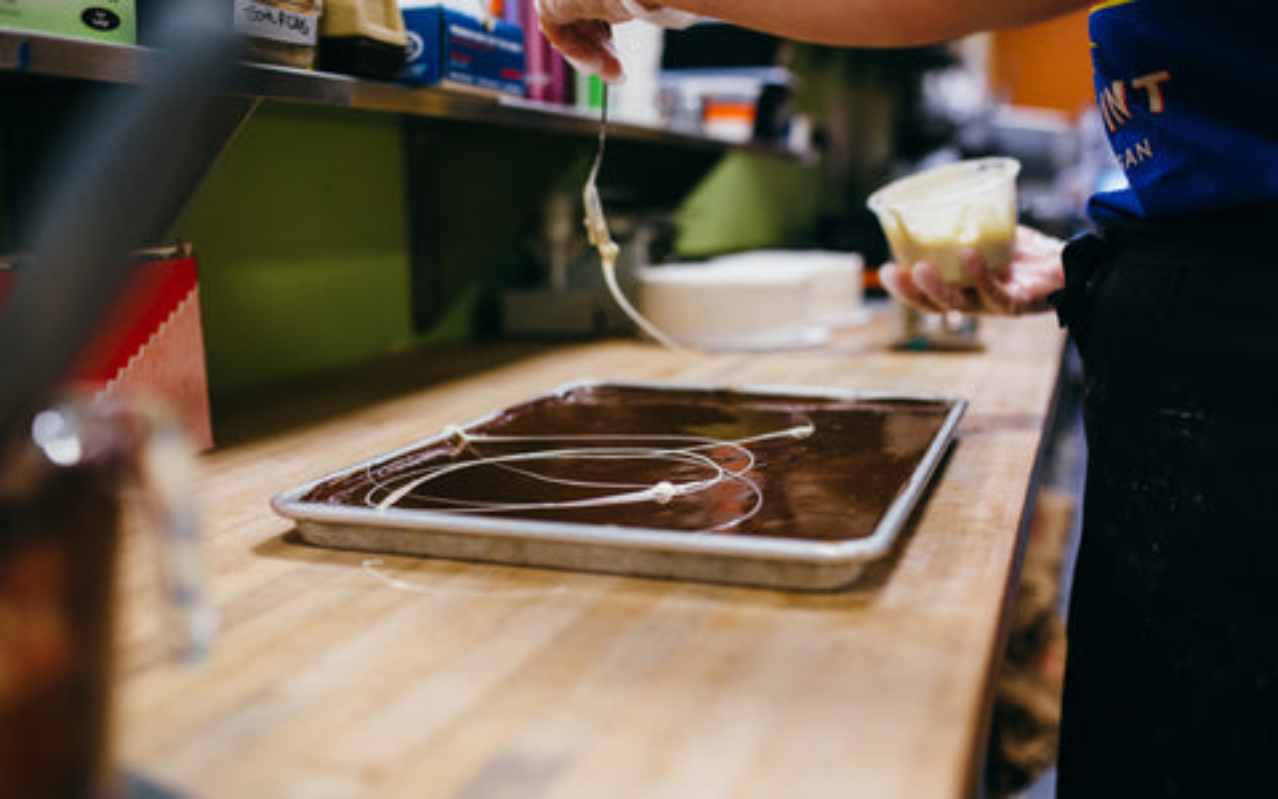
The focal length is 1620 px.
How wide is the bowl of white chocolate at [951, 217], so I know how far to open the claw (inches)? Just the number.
4.3
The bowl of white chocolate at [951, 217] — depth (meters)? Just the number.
1.331
